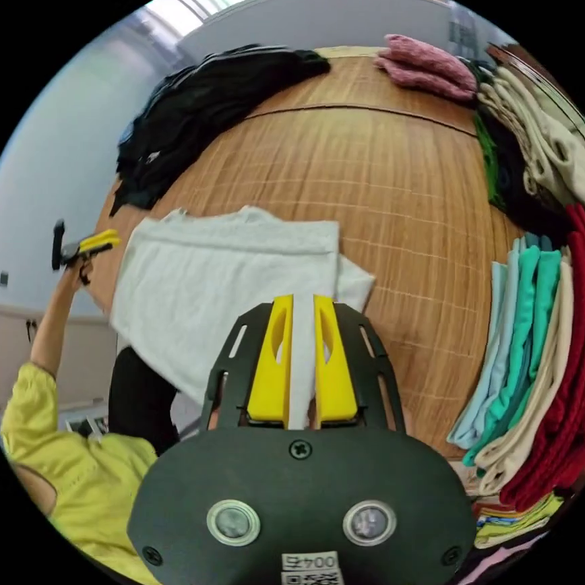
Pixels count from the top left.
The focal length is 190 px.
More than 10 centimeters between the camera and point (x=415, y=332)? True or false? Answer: True.
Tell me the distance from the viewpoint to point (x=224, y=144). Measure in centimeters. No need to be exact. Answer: 48 centimeters.
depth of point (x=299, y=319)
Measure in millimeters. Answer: 265 millimeters.
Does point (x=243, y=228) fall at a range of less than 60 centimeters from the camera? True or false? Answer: True.
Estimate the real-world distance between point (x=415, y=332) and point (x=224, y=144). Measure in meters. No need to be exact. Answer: 0.72 meters.
